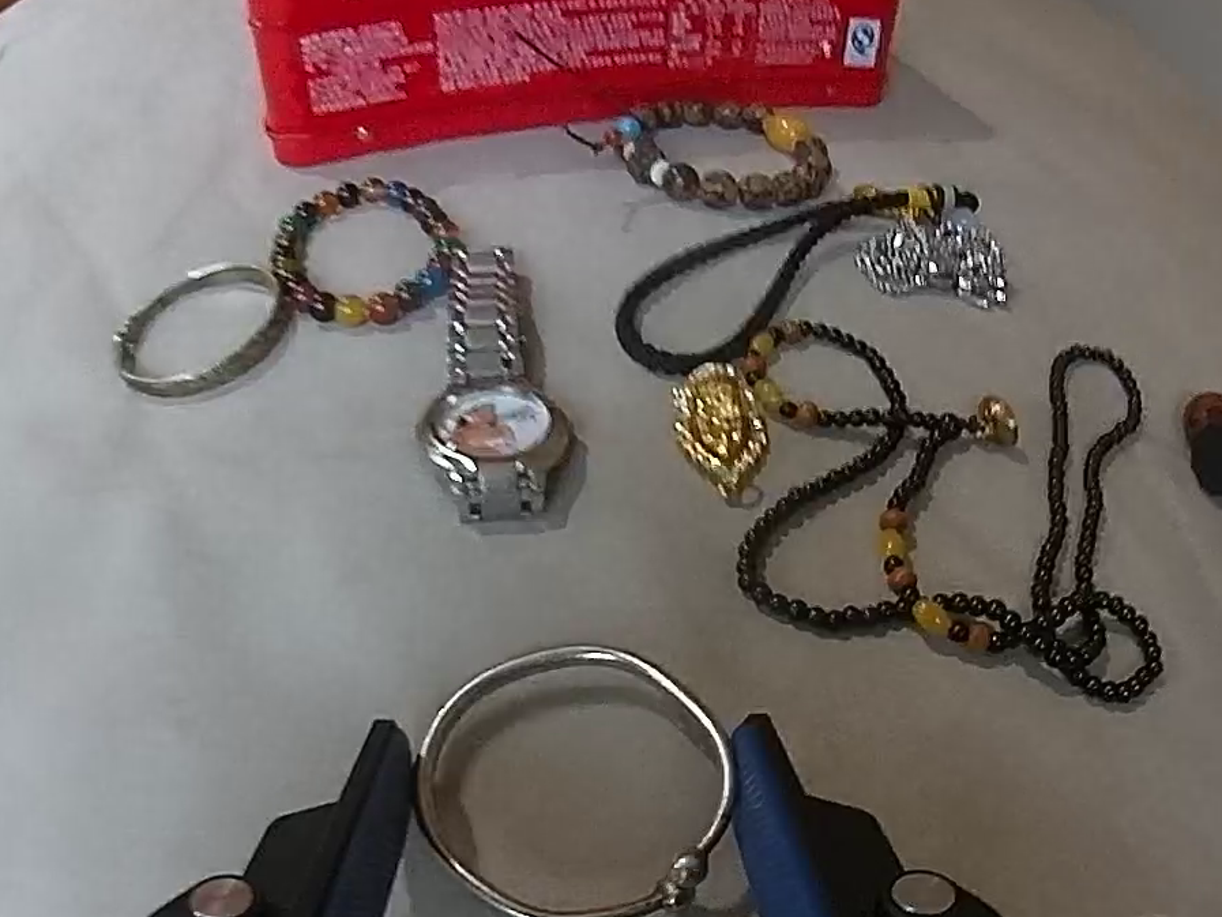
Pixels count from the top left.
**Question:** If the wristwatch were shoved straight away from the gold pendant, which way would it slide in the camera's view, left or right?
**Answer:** Left.

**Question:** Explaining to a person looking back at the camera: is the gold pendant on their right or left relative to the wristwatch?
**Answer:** Left.

